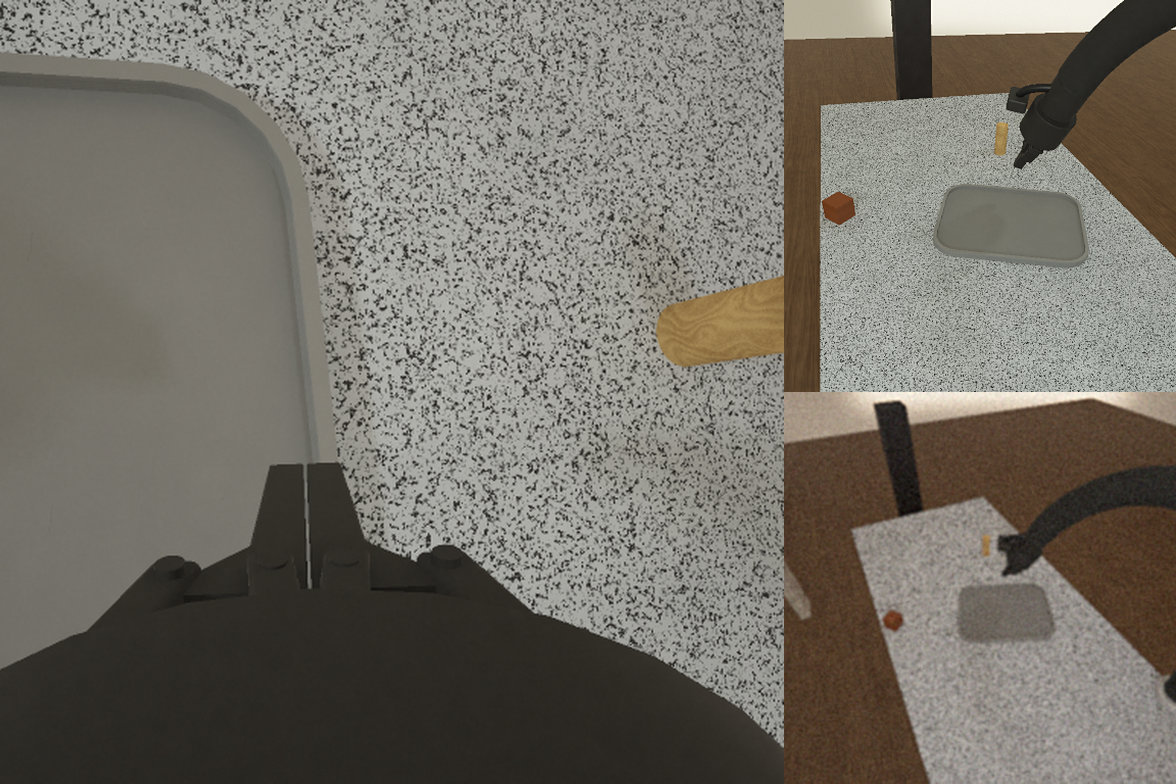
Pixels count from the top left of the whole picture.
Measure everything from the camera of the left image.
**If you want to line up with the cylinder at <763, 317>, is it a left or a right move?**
right

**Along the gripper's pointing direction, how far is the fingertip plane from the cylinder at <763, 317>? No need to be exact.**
0.11 m

